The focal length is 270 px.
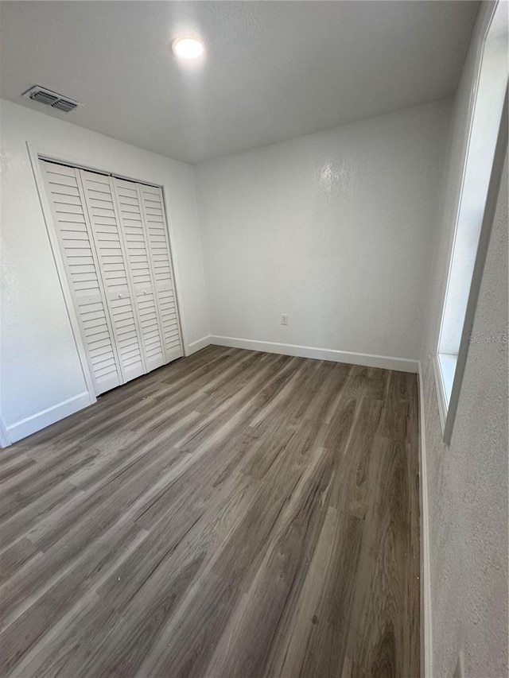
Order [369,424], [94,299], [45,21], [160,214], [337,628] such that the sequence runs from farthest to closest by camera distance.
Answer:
[160,214], [94,299], [369,424], [45,21], [337,628]

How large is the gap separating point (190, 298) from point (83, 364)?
153 centimetres

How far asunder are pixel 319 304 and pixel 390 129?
1.67 m

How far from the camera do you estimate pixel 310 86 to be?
1.87 meters

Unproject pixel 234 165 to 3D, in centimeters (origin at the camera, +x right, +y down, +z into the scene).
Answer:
(-24, -201, 312)

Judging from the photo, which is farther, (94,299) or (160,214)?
(160,214)

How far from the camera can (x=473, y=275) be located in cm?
80

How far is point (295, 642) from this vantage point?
3.05 ft

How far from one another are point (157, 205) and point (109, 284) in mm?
1119

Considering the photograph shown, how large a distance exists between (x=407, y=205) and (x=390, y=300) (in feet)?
2.83

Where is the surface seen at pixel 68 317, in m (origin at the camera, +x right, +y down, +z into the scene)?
(-1.63, -0.19, 2.36)

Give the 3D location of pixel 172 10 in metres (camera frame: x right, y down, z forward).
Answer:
(-0.38, -1.55, 1.27)

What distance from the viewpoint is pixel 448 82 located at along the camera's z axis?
1898 millimetres

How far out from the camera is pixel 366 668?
865mm

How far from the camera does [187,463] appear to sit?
1768 millimetres

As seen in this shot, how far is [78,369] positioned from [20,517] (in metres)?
1.27

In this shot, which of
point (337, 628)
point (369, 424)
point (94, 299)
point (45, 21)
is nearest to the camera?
point (337, 628)

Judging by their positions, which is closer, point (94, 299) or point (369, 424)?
point (369, 424)

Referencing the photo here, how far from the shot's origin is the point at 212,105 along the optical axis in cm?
206

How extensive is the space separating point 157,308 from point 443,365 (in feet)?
9.24

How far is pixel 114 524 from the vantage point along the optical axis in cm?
140

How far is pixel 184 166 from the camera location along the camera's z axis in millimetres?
3281
